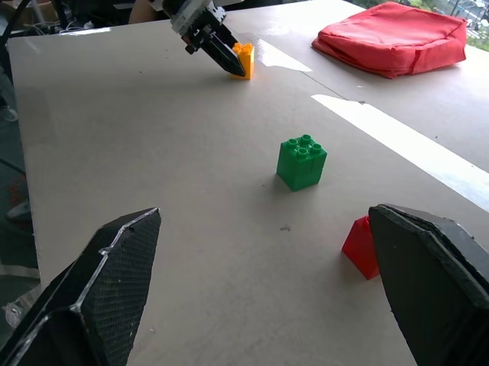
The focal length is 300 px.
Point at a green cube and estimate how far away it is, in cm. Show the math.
Pixel: (301, 156)
Opposite edges: (279, 159), (322, 166)
Apparent size = √((322 - 279)² + (166 - 159)²) = 44 px
True size ≈ 4.1 cm
Depth = focal length × true size / apparent size = 300 × 4.1 / 44 = 28.0 cm
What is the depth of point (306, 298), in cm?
21.0
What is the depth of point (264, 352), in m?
0.183
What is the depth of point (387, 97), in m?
0.440
